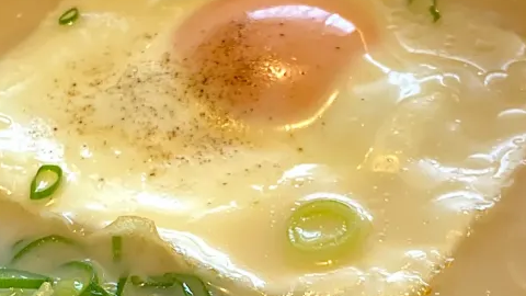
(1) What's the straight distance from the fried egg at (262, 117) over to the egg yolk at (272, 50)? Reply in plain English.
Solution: 1.3 centimetres or so.
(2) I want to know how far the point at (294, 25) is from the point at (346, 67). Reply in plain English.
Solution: Close to 1.3 centimetres.
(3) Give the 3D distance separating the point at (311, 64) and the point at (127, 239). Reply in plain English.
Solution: I get 4.8 centimetres.
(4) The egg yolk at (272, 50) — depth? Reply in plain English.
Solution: It's 28.0 centimetres away.
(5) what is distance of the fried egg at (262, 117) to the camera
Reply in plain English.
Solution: Approximately 27.4 centimetres.
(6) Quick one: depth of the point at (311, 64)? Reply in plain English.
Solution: I'd say 27.8 centimetres.
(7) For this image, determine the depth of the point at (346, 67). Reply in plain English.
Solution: Approximately 27.9 centimetres.
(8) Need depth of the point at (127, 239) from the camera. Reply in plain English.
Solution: Depth: 25.7 centimetres.
